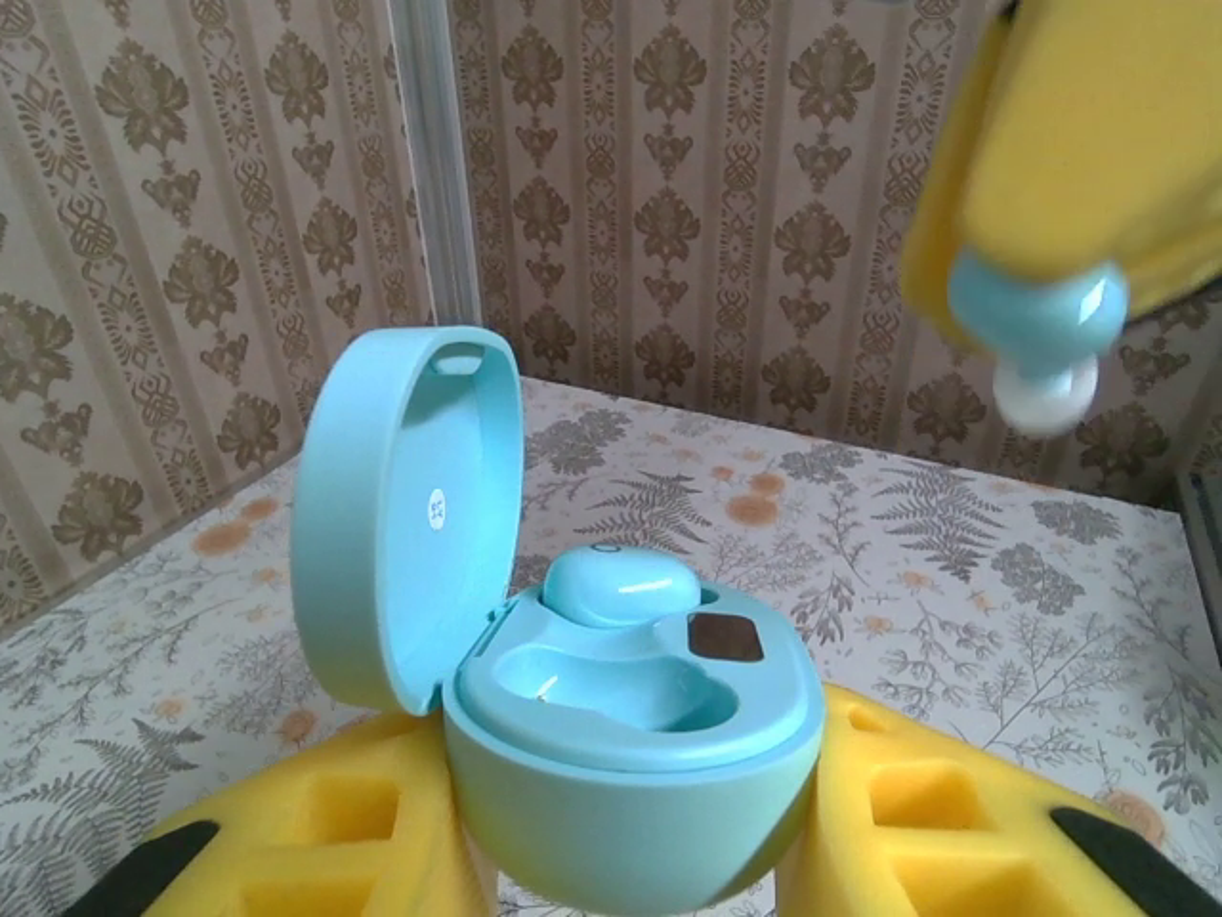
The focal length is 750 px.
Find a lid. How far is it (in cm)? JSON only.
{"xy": [409, 472], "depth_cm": 9.3}
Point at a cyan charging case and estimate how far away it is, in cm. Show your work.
Location: (634, 734)
Endpoints: (312, 418), (770, 867)
Span in the image = sqrt((770 - 312)^2 + (867 - 418)^2) = 641 px
Real span ≈ 6.3 cm
Distance = focal length * real span / span in the image = 750 * 6.3 / 641 = 7.4 cm
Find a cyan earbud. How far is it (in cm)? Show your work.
Location: (604, 583)
Endpoints: (543, 586), (699, 586)
Span in the image = 699 - 543 = 156 px
Real span ≈ 2.0 cm
Distance = focal length * real span / span in the image = 750 * 2.0 / 156 = 9.6 cm
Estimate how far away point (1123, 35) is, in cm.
7.6
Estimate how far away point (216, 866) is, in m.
0.060
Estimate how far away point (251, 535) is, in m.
0.571
